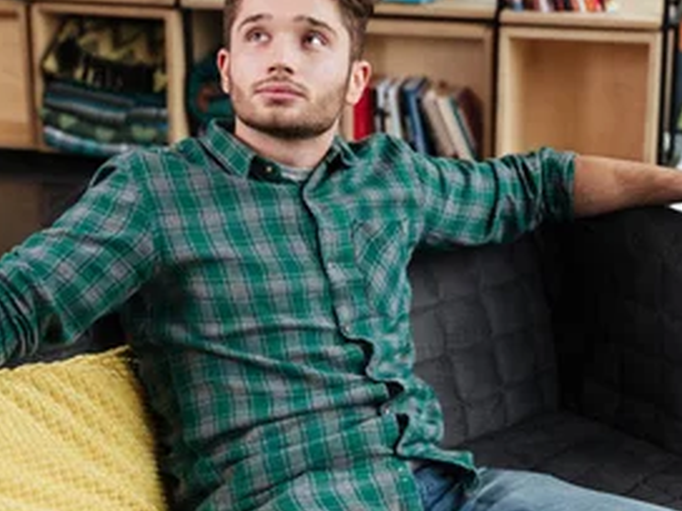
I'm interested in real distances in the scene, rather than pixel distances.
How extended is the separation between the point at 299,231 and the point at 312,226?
19mm

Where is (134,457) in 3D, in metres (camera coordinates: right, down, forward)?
(-0.25, 0.24, 2.23)

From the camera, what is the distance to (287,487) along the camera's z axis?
2134mm

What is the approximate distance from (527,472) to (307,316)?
41 centimetres

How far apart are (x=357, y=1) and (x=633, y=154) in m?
2.72

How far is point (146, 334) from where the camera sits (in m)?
2.25

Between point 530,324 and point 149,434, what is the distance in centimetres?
68

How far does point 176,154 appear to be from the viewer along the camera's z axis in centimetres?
228

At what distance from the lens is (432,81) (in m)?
5.06

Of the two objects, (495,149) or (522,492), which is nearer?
(522,492)

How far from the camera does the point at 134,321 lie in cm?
227

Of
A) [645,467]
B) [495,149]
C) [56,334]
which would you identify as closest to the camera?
[56,334]

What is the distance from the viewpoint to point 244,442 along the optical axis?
7.13 feet

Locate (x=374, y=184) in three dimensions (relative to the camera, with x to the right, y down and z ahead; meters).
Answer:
(0.04, -0.09, 2.38)

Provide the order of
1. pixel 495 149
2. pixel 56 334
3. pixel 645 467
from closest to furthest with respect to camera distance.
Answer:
pixel 56 334 → pixel 645 467 → pixel 495 149

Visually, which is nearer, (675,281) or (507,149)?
(675,281)

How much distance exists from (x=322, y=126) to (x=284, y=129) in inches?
2.0

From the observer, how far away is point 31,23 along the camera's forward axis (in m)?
5.20

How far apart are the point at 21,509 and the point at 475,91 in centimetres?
317

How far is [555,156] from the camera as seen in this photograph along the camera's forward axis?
8.53ft

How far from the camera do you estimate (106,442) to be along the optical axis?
2.21 meters

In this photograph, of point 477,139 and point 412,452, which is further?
point 477,139

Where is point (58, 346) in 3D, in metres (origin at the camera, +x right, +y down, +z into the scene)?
(-0.35, 0.11, 2.32)
